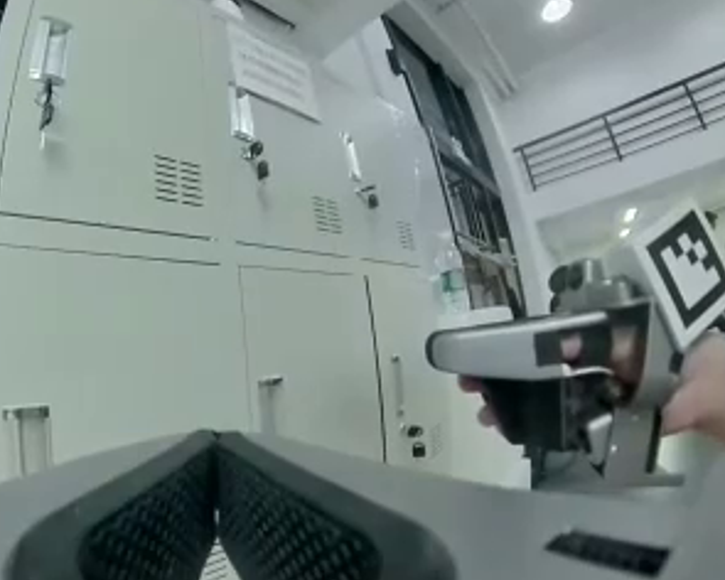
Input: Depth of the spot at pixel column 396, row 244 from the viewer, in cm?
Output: Close to 84.4 centimeters.
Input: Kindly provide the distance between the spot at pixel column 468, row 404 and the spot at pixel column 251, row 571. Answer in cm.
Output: ~92.6 centimeters
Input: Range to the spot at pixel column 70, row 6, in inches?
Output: Roughly 11.4 inches from the viewpoint.
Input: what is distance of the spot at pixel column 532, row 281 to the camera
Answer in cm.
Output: I'd estimate 558.8 centimeters.
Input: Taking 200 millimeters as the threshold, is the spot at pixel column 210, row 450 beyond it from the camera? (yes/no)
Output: no
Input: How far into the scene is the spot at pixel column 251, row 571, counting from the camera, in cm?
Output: Its depth is about 8.9 centimeters.
